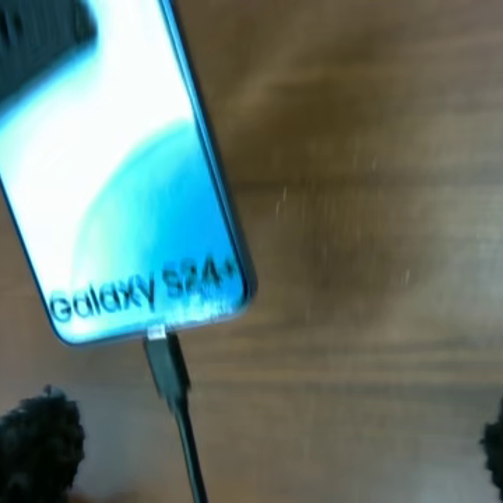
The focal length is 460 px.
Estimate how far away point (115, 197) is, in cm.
13.6
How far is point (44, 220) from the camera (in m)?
0.143
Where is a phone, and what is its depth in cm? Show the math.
Position in the image: (106, 159)
Edges: (73, 55), (156, 326)
Size in the image = sqrt((156 - 73)^2 + (326 - 55)^2) = 283 px
True size: about 8.4 cm
Distance = focal length * true size / size in the image = 460 * 8.4 / 283 = 13.7 cm
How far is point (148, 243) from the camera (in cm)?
13.6
